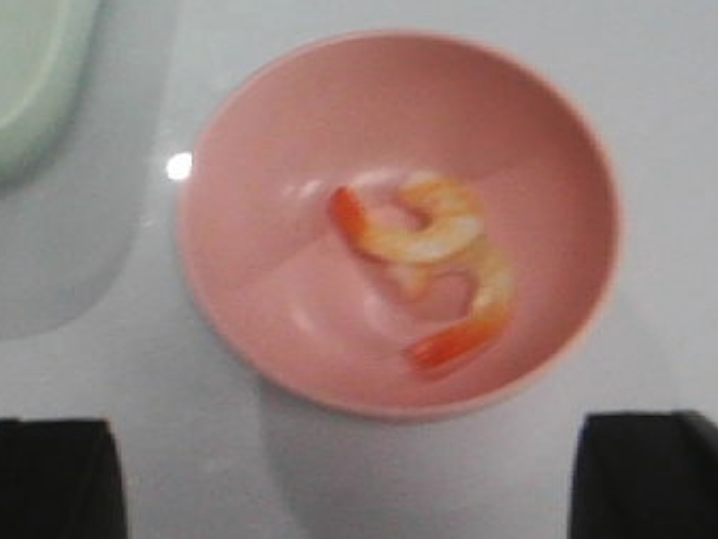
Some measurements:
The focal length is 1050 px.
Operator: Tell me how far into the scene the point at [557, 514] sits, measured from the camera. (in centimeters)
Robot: ~33.2 cm
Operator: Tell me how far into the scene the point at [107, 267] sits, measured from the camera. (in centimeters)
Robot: ~37.8 cm
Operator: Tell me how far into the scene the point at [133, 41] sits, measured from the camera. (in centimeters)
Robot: ~42.1 cm
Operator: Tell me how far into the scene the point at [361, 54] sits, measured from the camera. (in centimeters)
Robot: ~34.6 cm
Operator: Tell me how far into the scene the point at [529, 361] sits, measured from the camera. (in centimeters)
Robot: ~31.0 cm
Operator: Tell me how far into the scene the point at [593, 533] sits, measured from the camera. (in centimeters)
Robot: ~10.9 cm
